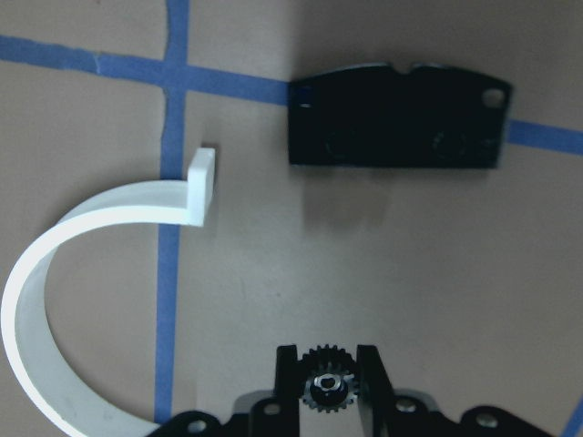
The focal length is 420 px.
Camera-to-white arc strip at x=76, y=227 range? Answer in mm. 168 millimetres
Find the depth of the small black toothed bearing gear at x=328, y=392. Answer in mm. 153 millimetres
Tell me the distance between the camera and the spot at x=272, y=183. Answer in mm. 183 millimetres
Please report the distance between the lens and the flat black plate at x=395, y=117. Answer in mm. 165 millimetres
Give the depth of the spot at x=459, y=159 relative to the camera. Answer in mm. 173 millimetres
